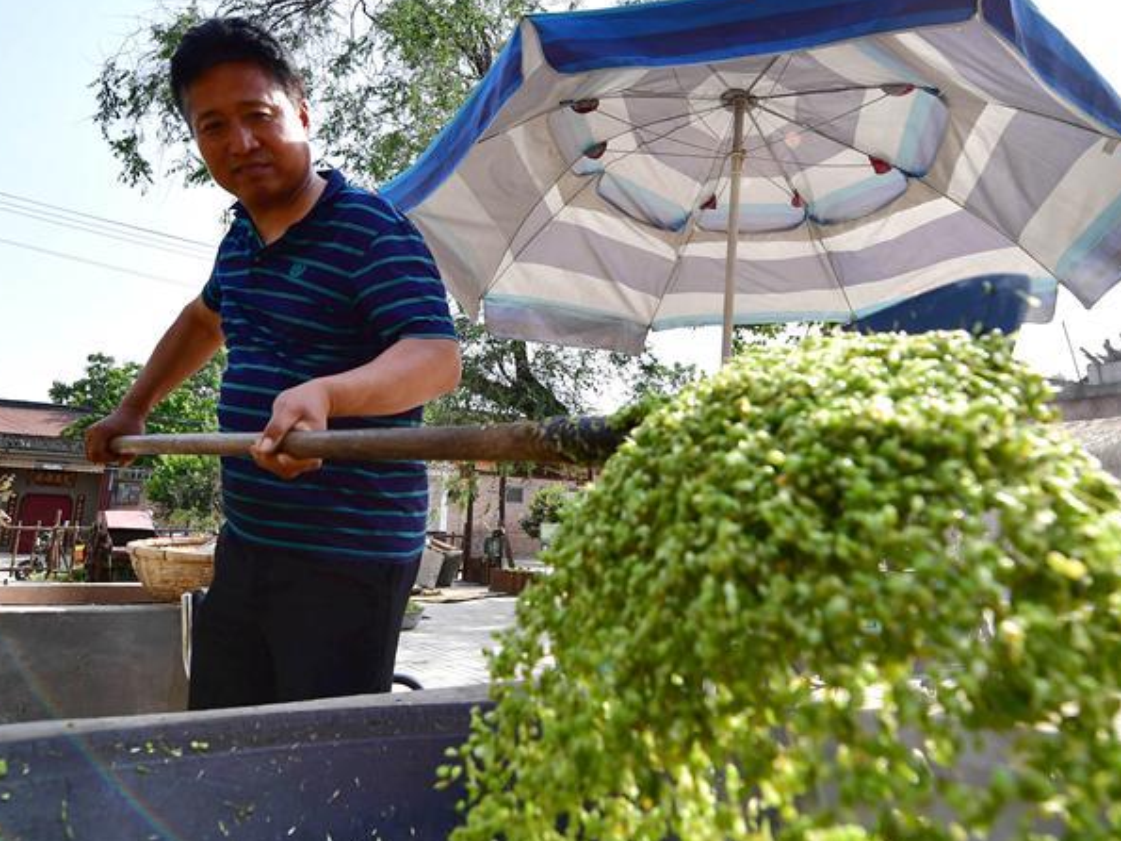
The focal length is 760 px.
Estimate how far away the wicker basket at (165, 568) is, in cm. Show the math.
Opposite edges: (127, 554), (214, 554)
Physical span ≈ 33.9 cm
Apparent span = 214 − 127 = 87 px
Depth = focal length × physical span / apparent span = 760 × 33.9 / 87 = 296.1 cm
